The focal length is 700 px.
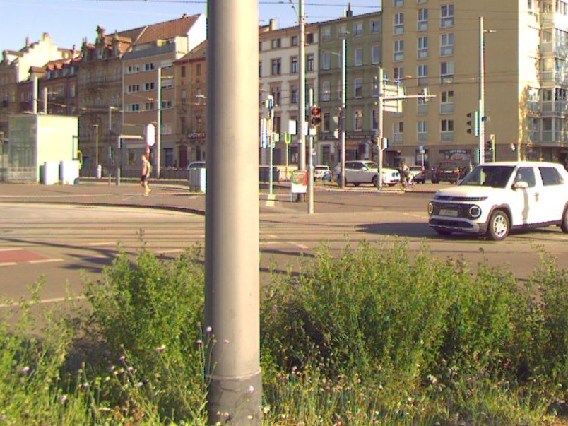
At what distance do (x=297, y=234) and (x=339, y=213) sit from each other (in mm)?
5346

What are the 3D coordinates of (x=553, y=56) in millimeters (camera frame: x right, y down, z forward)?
(25757, -14285, 63694)

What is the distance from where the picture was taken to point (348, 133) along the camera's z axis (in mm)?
75015

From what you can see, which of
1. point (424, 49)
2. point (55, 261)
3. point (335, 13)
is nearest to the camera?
point (55, 261)

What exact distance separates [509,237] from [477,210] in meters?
1.12

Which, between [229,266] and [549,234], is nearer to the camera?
[229,266]

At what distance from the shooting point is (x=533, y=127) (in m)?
64.3

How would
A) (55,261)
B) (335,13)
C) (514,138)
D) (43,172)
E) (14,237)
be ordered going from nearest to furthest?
(55,261)
(14,237)
(43,172)
(514,138)
(335,13)

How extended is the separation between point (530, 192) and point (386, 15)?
59.4 meters

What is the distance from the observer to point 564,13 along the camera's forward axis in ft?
213

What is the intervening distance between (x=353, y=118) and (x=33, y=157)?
39578 mm

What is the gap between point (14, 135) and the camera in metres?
45.5

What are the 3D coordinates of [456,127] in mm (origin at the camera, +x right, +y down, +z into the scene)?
(16681, -7860, 65470)

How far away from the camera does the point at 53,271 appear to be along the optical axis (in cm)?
957

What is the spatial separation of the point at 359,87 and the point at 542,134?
19986mm

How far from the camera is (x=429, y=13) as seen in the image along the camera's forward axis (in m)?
66.7

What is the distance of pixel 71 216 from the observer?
1847 cm

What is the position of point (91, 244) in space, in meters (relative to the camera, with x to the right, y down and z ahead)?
(-3.34, 0.50, 12.54)

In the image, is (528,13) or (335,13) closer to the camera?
(528,13)

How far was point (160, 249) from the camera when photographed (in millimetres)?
5138

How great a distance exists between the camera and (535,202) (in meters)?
14.6

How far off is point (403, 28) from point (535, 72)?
13.9m

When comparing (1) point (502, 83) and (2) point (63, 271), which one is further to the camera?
(1) point (502, 83)
